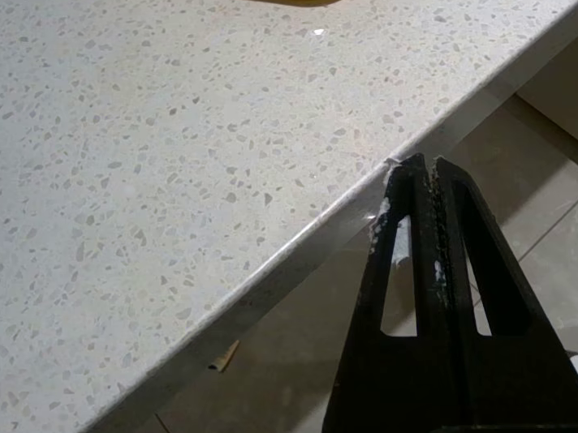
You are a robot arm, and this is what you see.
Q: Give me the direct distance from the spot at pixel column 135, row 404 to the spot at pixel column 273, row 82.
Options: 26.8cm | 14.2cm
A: 14.2cm
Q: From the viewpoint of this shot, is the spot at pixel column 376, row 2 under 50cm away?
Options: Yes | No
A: Yes
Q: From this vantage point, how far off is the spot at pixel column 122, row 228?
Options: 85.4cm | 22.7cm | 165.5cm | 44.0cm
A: 22.7cm
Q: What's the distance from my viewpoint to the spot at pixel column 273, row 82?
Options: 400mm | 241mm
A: 241mm
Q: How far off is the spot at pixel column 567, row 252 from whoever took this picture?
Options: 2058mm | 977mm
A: 977mm
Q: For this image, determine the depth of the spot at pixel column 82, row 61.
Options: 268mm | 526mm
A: 268mm
